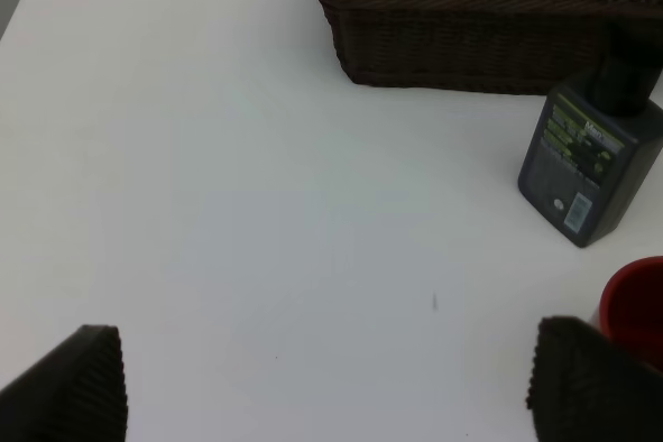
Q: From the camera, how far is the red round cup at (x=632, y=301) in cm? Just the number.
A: 37
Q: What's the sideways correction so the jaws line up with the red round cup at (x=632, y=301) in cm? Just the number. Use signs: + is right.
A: 17
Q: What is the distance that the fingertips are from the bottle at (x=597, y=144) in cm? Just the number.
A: 32
